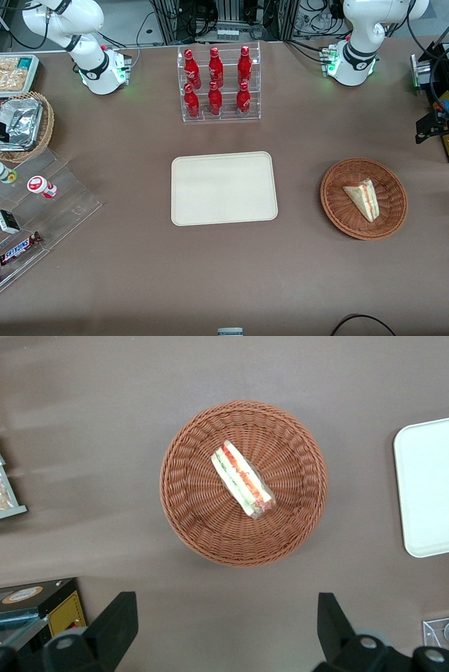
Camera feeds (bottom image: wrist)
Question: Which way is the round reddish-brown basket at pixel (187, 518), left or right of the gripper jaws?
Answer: With the gripper as reference, the round reddish-brown basket at pixel (187, 518) sits to the left.

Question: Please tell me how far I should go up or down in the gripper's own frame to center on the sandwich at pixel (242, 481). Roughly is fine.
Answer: Relative to where the jaws point in the wrist view, the sandwich at pixel (242, 481) is 24mm up.

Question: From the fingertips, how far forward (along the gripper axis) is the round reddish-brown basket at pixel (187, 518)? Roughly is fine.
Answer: The fingertips would draw level with the round reddish-brown basket at pixel (187, 518) after a forward move of 408mm.

